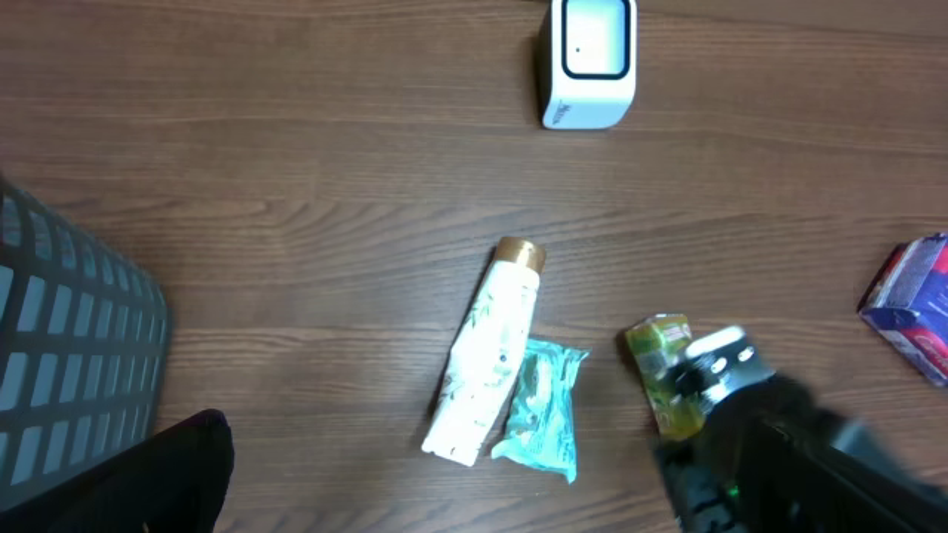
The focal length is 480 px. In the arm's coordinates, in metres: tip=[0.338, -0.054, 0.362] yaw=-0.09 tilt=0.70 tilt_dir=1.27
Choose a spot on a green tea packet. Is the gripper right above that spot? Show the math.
Green tea packet: pixel (538, 444)
Spot straight below the gripper: (405, 389)
Error right in the picture ≈ 0.118 m
Error up in the picture ≈ -0.046 m
Picture right, in the arm's axes = (cos(yaw), sin(yaw)) = (cos(-0.09), sin(-0.09)) = (0.996, -0.090)
Picture up, in the arm's axes = (-sin(yaw), cos(yaw)) = (0.090, 0.996)
Move = error right × picture right + error up × picture up = 0.118 × (0.996, -0.090) + (-0.046) × (0.090, 0.996) = (0.113, -0.056) m
Target = tip + move = (0.338, -0.054) + (0.113, -0.056) = (0.451, -0.110) m
Distance to move = √(0.113² + (-0.056)²) = 0.126 m
Lined up (within 0.02 m)? 0.126 ≥ 0.02, so no
